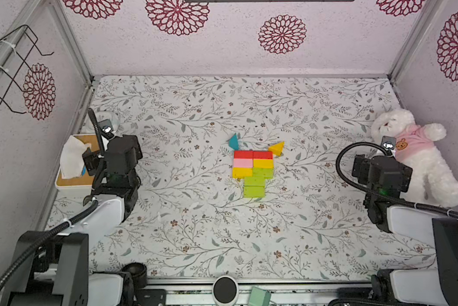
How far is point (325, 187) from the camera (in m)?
0.953
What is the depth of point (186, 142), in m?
1.057
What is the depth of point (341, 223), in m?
0.886
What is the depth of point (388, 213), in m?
0.661
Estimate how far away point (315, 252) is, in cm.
83.8
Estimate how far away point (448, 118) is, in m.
1.000
